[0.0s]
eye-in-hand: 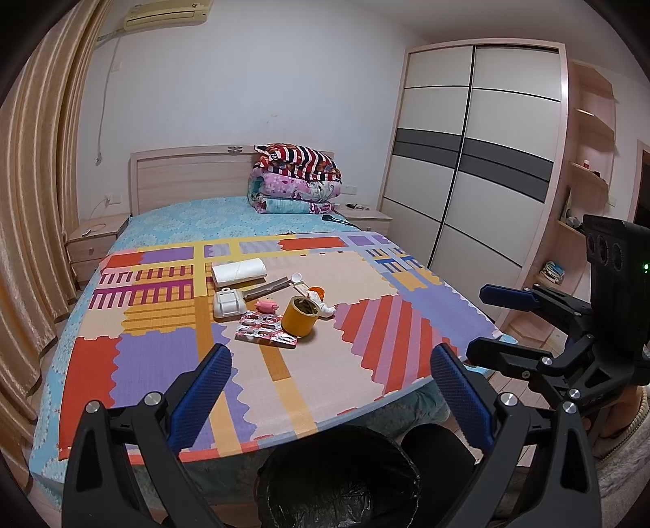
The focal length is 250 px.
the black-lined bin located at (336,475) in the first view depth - 1.3 feet
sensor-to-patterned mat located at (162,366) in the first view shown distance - 0.8 feet
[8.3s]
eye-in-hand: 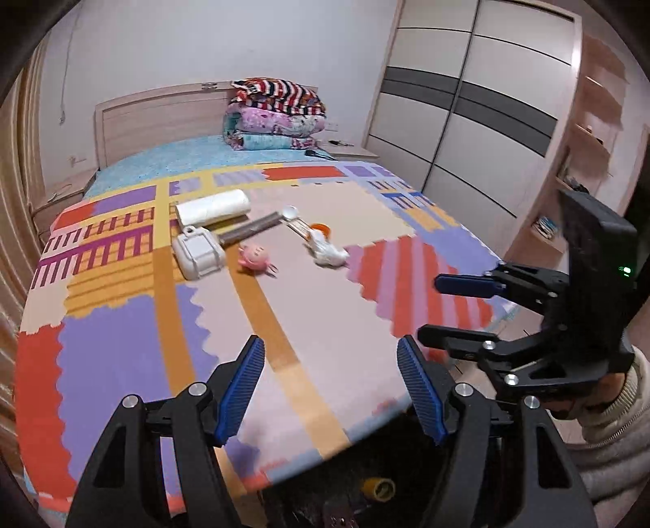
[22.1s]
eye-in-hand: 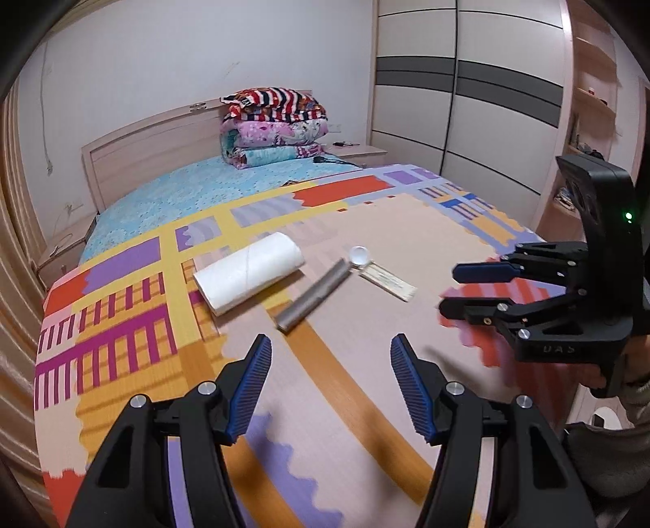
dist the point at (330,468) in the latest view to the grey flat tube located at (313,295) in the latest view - 0.5 feet
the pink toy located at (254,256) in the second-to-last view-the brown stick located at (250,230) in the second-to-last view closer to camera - The pink toy
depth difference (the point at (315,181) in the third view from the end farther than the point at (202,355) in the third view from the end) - 4.8 feet
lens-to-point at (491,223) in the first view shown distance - 5.1 feet
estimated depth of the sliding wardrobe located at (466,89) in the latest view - 3.9 feet
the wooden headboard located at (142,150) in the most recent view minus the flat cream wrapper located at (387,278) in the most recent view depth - 3.0 feet
